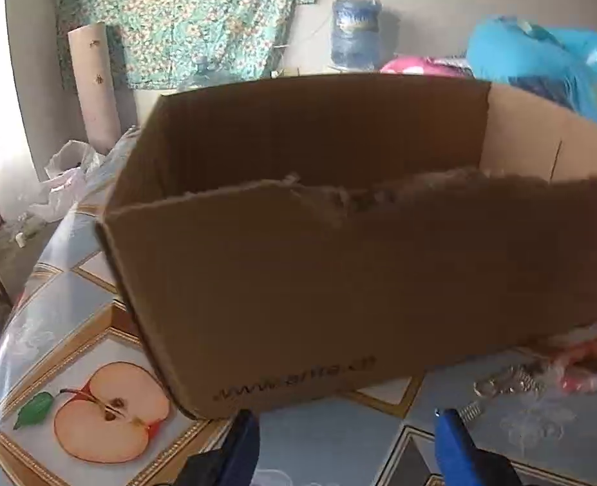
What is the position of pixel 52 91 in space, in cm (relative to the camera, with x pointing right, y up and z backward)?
(-125.3, 83.4, -164.4)

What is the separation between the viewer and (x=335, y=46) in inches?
75.48

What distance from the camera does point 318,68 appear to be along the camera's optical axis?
2.07 metres

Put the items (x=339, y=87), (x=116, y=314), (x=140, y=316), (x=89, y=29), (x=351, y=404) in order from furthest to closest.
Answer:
(x=89, y=29) > (x=339, y=87) > (x=116, y=314) > (x=351, y=404) > (x=140, y=316)

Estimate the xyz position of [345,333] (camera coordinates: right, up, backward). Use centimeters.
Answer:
(2.0, -3.8, -16.5)

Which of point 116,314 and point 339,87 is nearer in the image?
point 116,314

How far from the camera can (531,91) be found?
1.716ft

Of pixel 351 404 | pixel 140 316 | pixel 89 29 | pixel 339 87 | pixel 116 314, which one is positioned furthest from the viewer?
pixel 89 29

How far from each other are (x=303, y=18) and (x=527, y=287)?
2.15 m

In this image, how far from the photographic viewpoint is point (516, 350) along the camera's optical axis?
0.20 meters

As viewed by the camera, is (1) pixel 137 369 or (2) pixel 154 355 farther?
(1) pixel 137 369

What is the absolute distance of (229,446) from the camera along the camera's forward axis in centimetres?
9.2

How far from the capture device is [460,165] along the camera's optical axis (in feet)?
1.25

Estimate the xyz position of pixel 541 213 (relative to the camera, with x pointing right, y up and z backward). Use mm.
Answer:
(104, 17, -149)

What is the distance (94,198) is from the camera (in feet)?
1.35

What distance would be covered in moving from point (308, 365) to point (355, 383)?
0.03 metres

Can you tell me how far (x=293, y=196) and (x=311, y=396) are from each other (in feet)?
0.36

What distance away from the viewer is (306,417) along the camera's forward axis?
0.18 m

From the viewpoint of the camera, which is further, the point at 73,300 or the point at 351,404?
the point at 73,300

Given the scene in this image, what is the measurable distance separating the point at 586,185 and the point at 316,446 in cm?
17.6

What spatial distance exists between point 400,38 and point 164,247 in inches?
90.01

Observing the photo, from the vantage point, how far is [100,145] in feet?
6.10

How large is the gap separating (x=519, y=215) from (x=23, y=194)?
1925mm
